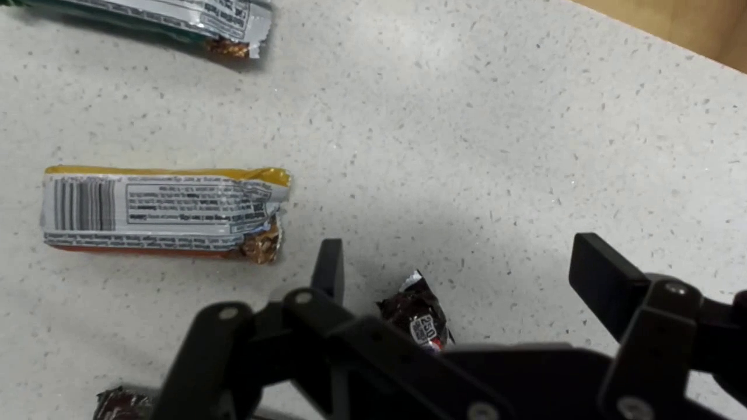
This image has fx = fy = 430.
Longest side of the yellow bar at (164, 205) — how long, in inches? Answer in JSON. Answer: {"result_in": 4.3}
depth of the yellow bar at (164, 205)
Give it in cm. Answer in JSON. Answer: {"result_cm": 19.5}
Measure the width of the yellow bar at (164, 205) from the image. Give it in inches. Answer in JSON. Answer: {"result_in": 1.4}
